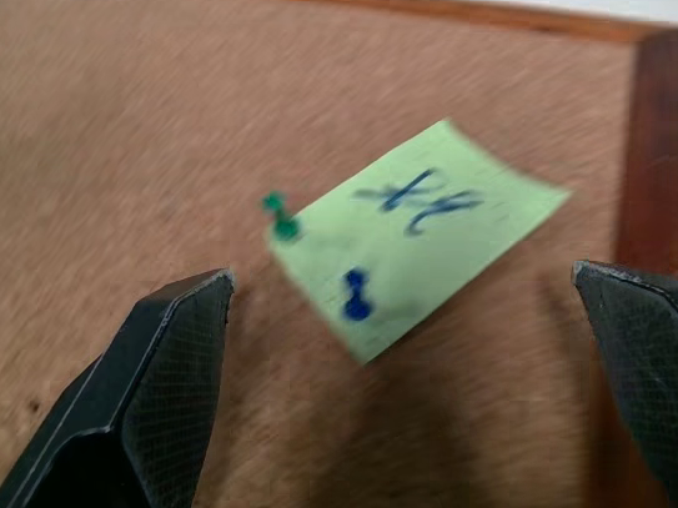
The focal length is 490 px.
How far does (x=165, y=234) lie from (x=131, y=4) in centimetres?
17.4

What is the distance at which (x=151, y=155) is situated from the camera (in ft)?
0.56

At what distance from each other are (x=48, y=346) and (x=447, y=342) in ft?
0.32

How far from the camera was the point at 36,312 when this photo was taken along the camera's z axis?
12.9cm

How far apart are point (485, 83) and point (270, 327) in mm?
131

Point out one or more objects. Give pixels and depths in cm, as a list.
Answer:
- green note (418,237): 13.8 cm

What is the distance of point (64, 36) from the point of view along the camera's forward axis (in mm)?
234

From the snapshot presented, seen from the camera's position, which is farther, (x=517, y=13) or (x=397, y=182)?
(x=517, y=13)

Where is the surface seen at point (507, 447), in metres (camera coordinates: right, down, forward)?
(0.035, 0.040, 0.101)

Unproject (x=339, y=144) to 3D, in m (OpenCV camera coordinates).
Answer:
(0.000, -0.038, 0.170)

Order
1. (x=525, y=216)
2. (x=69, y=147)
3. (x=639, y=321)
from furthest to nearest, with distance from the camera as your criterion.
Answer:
1. (x=69, y=147)
2. (x=525, y=216)
3. (x=639, y=321)

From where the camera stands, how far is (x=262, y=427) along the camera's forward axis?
106 millimetres

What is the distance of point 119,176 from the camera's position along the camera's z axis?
0.16m

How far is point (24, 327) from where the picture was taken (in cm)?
12.6

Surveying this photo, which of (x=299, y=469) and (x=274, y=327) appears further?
(x=274, y=327)

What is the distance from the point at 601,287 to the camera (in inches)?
3.69

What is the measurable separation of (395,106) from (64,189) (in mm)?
118

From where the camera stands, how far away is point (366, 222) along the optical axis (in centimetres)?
14.2
